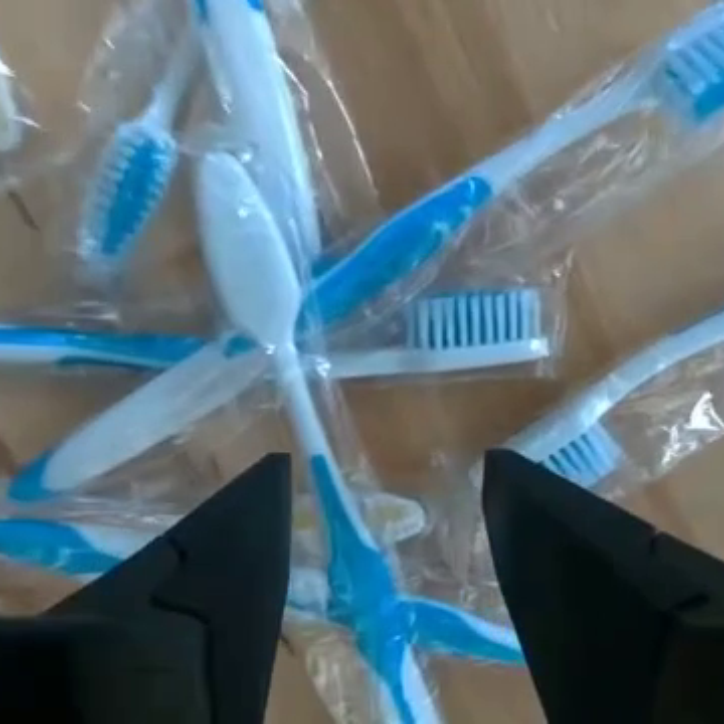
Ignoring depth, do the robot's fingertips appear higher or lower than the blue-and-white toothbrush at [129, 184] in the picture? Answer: lower
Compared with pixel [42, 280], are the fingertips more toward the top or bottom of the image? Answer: bottom
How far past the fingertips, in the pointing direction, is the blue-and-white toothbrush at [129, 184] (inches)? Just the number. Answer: 1.7
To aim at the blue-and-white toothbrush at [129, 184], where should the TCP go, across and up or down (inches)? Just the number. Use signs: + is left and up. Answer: 2.1, 1.7
